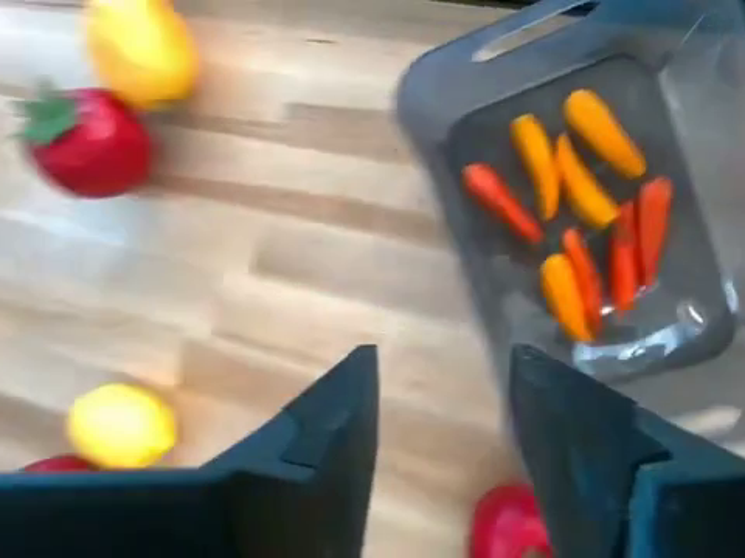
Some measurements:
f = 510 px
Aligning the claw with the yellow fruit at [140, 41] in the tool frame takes 16.0 cm to the left and 8.3 cm up.
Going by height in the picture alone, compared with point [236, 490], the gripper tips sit higher.
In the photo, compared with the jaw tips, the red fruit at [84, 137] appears higher.
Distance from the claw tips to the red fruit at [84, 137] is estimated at 27.8 cm.
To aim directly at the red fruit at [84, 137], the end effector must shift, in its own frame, up.
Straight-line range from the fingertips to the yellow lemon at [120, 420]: 29.1 cm.
